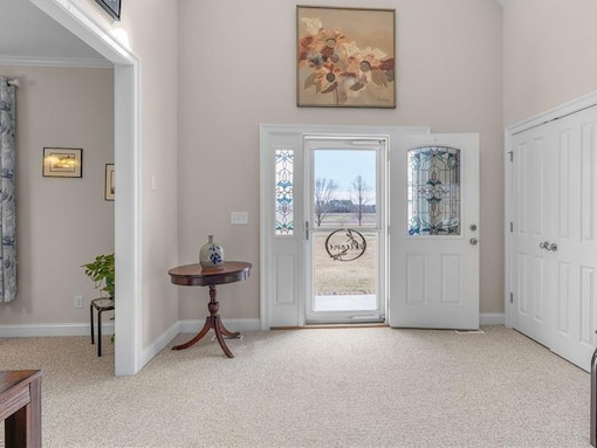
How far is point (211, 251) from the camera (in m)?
3.32
